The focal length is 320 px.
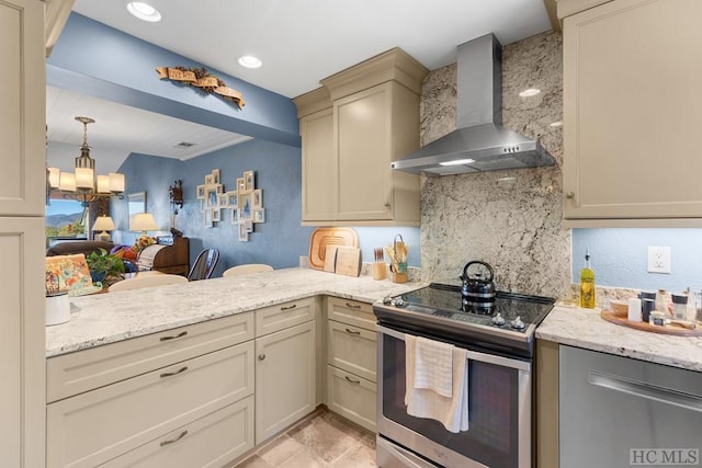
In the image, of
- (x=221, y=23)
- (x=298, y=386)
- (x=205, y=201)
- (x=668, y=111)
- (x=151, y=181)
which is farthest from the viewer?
(x=151, y=181)

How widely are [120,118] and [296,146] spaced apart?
240 cm

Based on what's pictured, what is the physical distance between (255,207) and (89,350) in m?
2.93

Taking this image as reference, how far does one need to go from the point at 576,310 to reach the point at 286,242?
278 centimetres

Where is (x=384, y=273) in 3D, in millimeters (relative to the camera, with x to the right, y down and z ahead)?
(264, 312, 2553)

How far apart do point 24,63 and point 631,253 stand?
2655 mm

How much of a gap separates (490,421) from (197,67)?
8.66 feet

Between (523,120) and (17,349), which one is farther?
(523,120)

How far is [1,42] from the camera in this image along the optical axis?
40.6 inches

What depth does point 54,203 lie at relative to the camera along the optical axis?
281 inches

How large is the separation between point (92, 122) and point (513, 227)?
4827 mm

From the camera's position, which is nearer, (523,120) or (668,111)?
(668,111)

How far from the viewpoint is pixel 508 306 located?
177 centimetres

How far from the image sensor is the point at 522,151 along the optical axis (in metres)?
1.51

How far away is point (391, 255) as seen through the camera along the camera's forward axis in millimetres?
2486

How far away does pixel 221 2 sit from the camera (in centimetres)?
161

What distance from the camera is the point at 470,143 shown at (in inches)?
69.6

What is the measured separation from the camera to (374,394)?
198 cm

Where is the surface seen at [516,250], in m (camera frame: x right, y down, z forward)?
(1.03, 0.10, 2.01)

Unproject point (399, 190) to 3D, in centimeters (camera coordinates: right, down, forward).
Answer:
(34, -31, 228)

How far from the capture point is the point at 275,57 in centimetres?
212

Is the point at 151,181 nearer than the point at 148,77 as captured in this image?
No

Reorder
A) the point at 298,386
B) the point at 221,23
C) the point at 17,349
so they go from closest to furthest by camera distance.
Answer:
the point at 17,349, the point at 221,23, the point at 298,386
